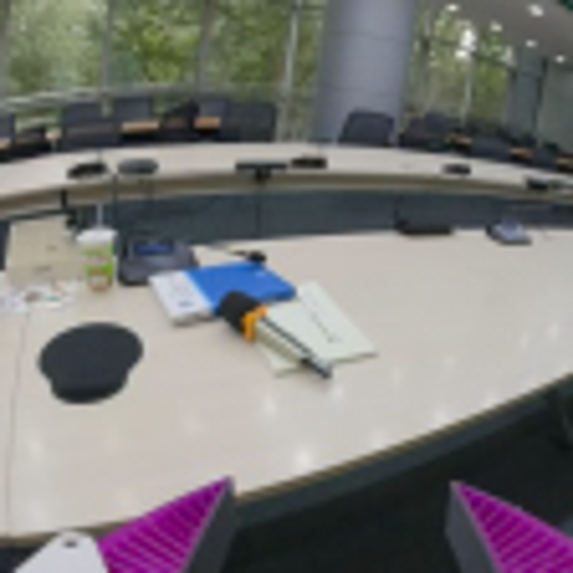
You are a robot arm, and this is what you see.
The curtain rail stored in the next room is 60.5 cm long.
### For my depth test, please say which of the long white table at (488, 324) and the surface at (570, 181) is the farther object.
The surface at (570, 181).

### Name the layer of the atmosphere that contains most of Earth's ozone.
Most of Earth's ozone is in the stratosphere.

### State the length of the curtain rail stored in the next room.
60.5 cm

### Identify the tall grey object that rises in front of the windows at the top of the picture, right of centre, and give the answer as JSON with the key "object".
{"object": "column"}

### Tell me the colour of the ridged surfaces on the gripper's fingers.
The ridged surfaces on the gripper's fingers are magenta.

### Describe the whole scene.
A meeting room has long, pale, curved tables with dark chairs behind them, and trees show through tall windows. On the nearest table are a cup, a desk phone, some books or papers, a handheld object with a dark fuzzy head, and a round black object. Two gripper fingers reach in from the bottom of the picture.

